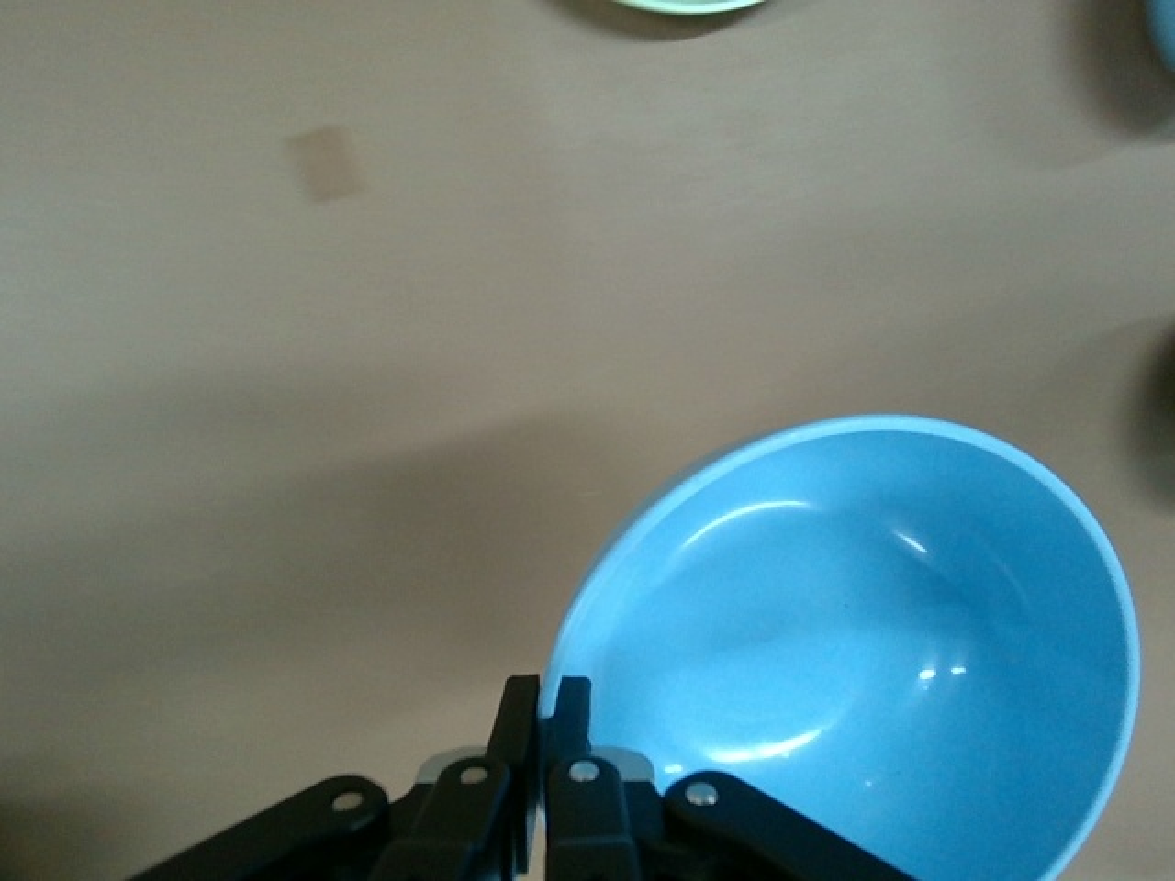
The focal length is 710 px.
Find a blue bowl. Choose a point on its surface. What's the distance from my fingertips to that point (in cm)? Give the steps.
Where the fingertips would meet: pixel (548, 717), depth ≈ 16.4 cm
Blue bowl: pixel (867, 615), depth ≈ 17.9 cm
Ahead = object depth - fingertip depth = 17.9 - 16.4 = 1.5 cm
Right of the fingertips ≈ 8.0 cm
Down from the fingertips ≈ -2.0 cm
Total distance = sqrt(ahead^2 + right^2 + down^2) = sqrt(1.5^2 + 8.0^2 + (-2.0)^2) = 8.4 cm
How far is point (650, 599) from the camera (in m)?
0.17
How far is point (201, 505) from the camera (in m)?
0.34
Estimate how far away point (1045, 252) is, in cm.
38.5
